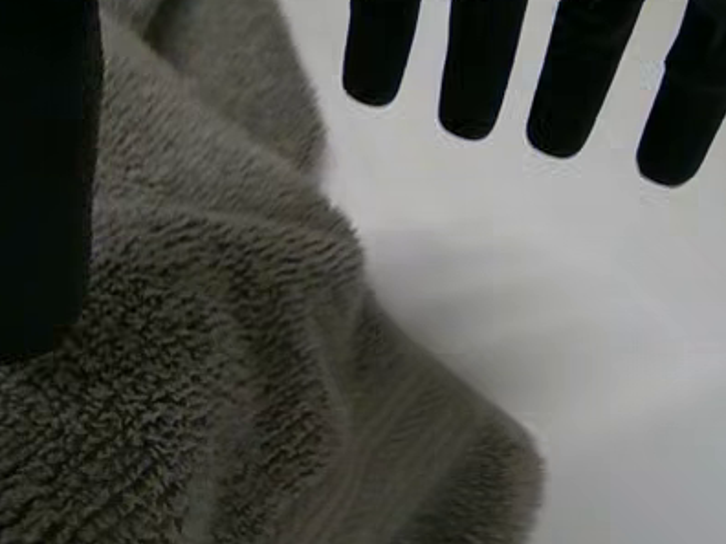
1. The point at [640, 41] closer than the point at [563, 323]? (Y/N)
N
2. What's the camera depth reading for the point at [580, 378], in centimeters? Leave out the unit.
27.6
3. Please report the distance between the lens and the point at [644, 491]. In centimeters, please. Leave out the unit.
25.8
